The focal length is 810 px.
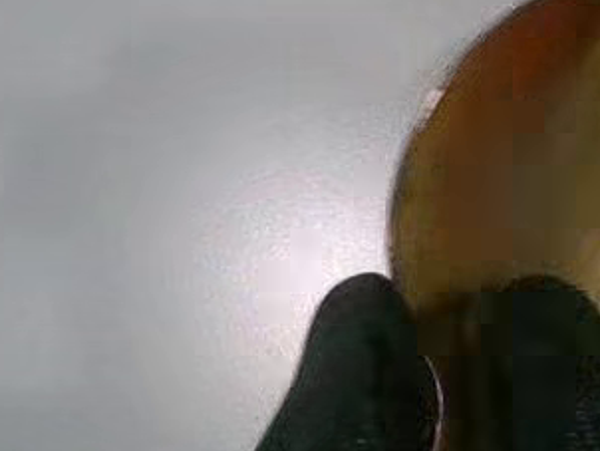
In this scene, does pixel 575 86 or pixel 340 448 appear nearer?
pixel 340 448

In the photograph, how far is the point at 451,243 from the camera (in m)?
0.11

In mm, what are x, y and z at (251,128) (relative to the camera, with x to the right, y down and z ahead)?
(-8, -17, 142)

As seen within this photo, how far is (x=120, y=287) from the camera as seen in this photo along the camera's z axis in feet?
0.43

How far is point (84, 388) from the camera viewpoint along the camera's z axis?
12.2cm

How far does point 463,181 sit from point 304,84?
4.3 centimetres

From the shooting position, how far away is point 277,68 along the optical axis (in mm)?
148

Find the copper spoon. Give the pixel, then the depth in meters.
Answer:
[547,161], 0.112 meters

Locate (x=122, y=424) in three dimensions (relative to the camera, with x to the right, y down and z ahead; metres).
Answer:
(-0.025, 0.029, 0.119)

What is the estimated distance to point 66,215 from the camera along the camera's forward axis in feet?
0.46

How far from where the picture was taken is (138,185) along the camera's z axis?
5.50 inches

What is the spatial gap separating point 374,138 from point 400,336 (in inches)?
2.19

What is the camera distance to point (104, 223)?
137mm

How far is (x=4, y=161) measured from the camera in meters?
0.15

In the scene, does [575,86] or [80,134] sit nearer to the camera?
[575,86]

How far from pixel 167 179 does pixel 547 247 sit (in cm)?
6.5

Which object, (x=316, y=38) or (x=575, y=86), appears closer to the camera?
(x=575, y=86)
